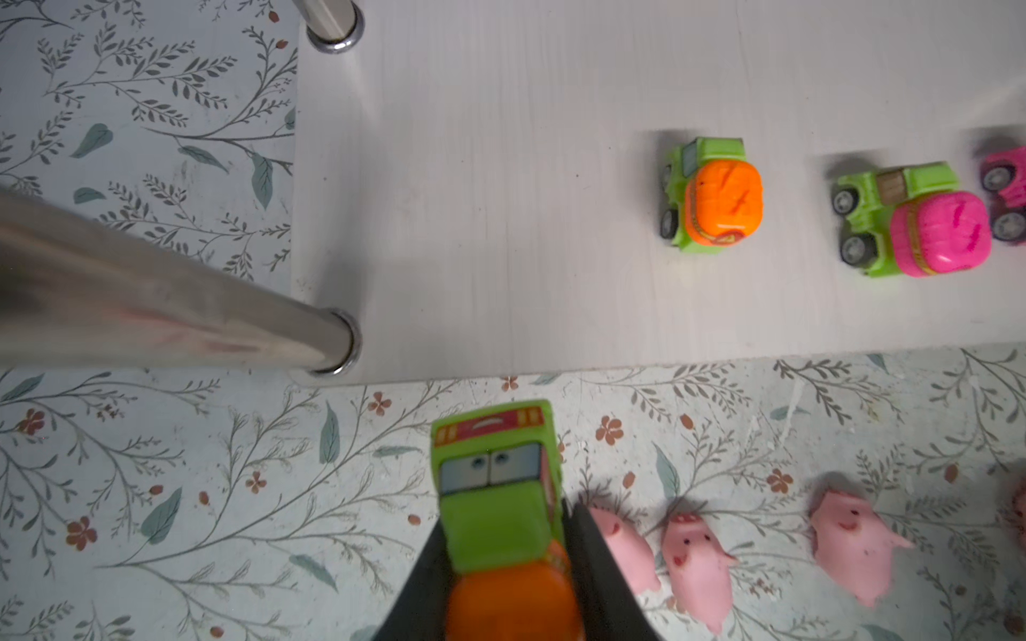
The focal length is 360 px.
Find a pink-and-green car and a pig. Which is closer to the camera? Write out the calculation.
Pink-and-green car: at (917, 225), depth: about 13.9 cm
Pig: at (856, 541), depth: about 19.0 cm
Depths: 13.9 < 19.0
Closer to the camera: pink-and-green car
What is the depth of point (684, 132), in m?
0.179
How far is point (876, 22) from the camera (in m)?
0.186
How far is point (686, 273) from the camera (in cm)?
16.9
